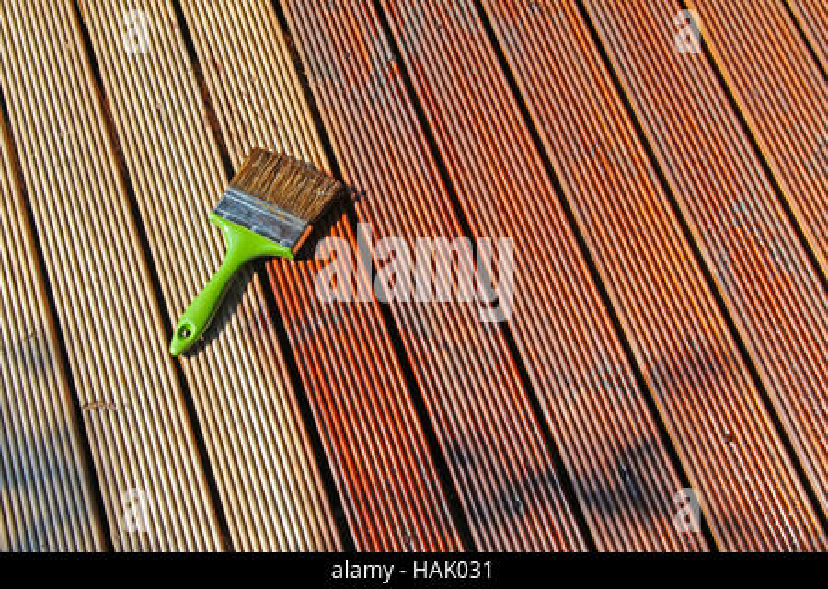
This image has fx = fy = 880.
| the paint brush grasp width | 9.6 cm |
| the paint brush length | 24.8 cm |
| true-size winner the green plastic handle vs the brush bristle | the green plastic handle |
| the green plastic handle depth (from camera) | 93.4 cm |
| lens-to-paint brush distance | 93.8 cm |
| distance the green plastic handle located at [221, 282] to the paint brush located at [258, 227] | 7.1 cm |
